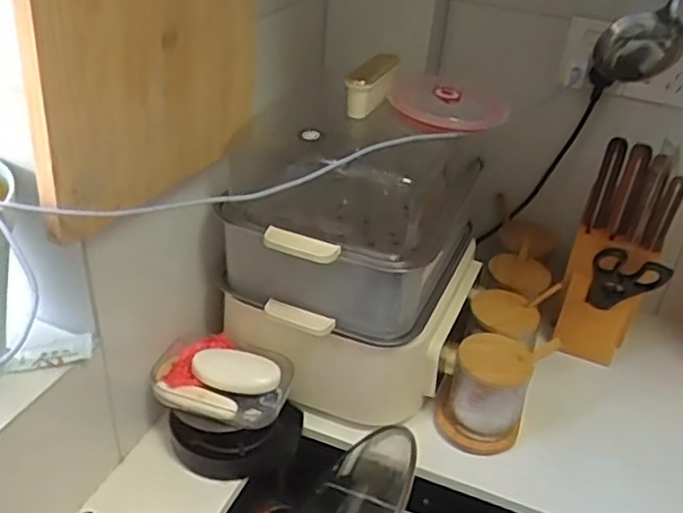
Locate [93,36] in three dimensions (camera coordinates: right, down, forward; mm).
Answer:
(-172, -153, 468)

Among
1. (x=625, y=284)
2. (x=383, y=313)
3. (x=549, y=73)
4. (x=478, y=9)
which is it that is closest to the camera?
(x=383, y=313)

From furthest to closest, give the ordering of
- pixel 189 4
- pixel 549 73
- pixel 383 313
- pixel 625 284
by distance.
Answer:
pixel 549 73 > pixel 625 284 > pixel 383 313 > pixel 189 4

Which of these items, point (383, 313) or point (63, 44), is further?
point (383, 313)

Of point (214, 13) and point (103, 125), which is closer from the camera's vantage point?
point (103, 125)

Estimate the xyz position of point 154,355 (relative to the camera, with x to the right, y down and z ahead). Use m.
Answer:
(-0.207, 0.109, 0.741)

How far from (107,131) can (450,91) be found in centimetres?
37.3

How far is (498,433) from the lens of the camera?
733mm

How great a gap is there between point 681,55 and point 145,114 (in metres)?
0.61

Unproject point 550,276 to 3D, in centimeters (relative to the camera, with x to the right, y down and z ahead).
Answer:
(27.3, 2.6, 86.3)

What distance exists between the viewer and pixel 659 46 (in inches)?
28.31

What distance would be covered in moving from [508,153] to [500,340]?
0.862 ft

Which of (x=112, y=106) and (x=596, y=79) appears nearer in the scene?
(x=112, y=106)

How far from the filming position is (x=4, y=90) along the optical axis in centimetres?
51.7

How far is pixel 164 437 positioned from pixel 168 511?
3.27 inches

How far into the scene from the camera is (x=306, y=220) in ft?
2.19

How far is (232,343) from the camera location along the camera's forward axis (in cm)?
74.5

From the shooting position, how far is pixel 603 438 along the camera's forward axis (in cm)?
85.6

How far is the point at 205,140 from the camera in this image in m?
0.65

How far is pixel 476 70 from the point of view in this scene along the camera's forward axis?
3.467ft

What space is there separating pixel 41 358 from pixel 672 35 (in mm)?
710

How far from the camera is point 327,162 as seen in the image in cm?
62.0

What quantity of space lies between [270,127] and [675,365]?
0.64 metres
